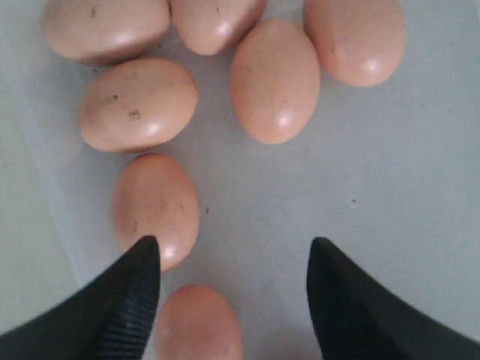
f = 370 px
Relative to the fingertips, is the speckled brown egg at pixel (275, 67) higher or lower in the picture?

higher

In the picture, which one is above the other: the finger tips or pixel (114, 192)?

pixel (114, 192)

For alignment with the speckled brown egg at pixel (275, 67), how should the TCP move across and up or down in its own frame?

right: 1.7 centimetres and up: 5.5 centimetres

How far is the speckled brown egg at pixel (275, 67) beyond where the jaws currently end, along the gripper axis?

6.3 centimetres

